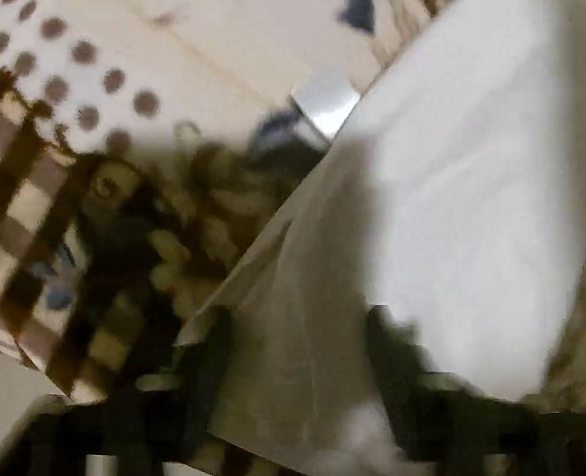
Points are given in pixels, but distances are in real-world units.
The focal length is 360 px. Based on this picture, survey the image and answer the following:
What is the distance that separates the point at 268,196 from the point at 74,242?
7.7 cm

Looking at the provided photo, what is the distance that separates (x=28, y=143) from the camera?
107 millimetres

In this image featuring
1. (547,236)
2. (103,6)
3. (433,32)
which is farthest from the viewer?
(547,236)

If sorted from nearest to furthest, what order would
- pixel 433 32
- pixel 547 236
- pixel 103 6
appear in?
pixel 103 6, pixel 433 32, pixel 547 236

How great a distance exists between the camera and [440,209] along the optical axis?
0.15 metres

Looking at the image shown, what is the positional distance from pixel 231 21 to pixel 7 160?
0.11 m

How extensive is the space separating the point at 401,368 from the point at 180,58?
0.426ft

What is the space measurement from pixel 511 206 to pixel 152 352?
18.4 cm

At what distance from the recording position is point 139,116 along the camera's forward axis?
0.12 metres

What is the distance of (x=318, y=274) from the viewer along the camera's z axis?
0.426ft

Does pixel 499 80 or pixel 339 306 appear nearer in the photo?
pixel 339 306

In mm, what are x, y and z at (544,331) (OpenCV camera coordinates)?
(155, 61, 178)

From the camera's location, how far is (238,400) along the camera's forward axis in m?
0.12

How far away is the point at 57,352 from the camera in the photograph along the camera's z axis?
0.379 ft

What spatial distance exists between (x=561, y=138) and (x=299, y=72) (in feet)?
0.61

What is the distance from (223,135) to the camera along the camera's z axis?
128 mm

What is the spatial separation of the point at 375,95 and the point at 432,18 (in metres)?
0.07

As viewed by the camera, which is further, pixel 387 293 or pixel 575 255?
pixel 575 255

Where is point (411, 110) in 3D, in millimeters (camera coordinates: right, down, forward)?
(51, -55, 142)

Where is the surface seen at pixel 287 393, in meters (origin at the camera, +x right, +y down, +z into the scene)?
(-0.002, 0.058, 0.126)

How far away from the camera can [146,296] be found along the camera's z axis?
125mm

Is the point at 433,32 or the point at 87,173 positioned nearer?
the point at 87,173

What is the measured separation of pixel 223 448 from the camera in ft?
0.41
